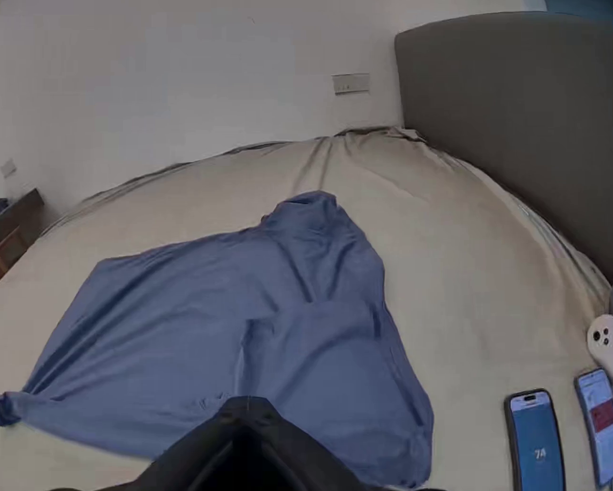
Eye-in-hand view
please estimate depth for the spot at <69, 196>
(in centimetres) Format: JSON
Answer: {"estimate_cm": 126.1}
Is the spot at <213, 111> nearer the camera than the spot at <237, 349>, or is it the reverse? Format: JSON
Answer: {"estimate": "spot at <237, 349>"}
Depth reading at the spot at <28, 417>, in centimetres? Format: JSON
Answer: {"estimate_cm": 20.7}
